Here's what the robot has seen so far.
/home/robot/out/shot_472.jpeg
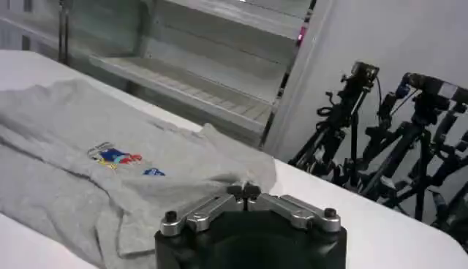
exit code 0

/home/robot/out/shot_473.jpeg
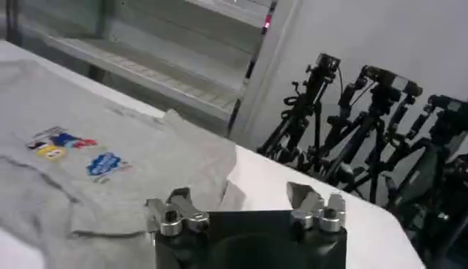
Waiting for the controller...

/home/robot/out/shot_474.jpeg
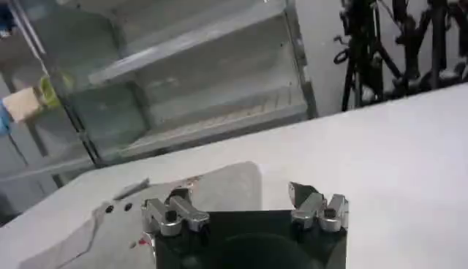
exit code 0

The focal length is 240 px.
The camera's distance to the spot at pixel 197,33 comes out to 0.903 m.
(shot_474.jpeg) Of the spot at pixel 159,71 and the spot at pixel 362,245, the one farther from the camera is the spot at pixel 159,71.
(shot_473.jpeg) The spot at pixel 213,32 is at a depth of 1.232 m.
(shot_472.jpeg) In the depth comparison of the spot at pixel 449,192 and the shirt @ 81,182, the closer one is the shirt @ 81,182.
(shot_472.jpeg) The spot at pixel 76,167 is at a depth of 0.334 m.
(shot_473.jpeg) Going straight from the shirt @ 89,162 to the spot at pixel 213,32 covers 1.058 m.
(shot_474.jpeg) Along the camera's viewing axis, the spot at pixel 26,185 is 2.113 m out.
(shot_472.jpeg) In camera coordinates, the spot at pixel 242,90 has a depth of 1.314 m.
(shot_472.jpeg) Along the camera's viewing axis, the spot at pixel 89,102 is 0.533 m out.
